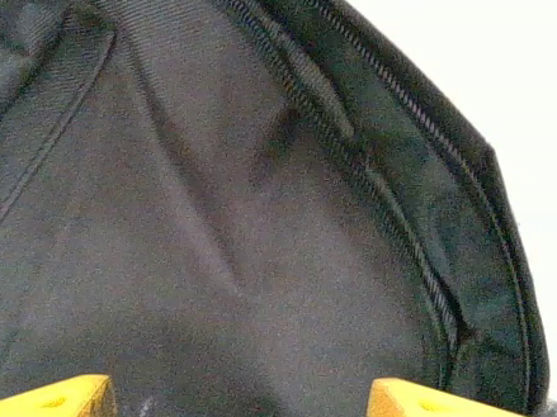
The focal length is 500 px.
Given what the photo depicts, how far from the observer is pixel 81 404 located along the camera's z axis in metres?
0.075

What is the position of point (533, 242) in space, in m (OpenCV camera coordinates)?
(0.112, 0.015, 0.228)

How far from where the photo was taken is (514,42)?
23.1cm

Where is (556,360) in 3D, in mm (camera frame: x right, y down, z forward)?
(121, 67, 226)

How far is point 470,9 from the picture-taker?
0.233m

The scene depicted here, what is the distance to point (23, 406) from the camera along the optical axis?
74 millimetres

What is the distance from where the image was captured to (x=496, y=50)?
0.232 m

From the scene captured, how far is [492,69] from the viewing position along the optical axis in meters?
0.232

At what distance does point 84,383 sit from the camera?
82mm

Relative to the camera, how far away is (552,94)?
0.753 feet

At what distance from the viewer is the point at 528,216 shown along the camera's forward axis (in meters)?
0.229
